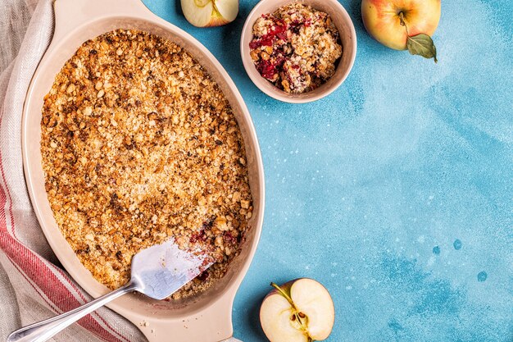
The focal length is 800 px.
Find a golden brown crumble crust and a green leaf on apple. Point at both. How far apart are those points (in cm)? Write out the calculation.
Golden brown crumble crust: pixel (142, 157), depth ≈ 74.9 cm
Green leaf on apple: pixel (422, 46), depth ≈ 75.2 cm
Gap in the image plane ≈ 28.2 cm
Depth gap = 75.2 − 74.9 = 0.3 cm
Straight-line distance = √(gap in the image plane² + depth gap²) = √(28.2² + 0.3²) = 28.2 cm
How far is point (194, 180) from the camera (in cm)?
75.4
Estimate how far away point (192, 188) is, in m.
0.754
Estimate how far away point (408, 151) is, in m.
0.792
